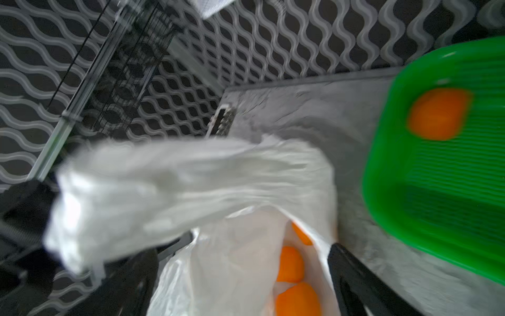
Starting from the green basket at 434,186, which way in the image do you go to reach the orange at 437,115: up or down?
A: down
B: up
B
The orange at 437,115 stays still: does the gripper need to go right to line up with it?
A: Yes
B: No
A
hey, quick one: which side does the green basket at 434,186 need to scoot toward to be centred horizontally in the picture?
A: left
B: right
A
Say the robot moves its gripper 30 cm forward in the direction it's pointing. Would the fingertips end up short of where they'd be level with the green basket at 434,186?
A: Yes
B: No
B
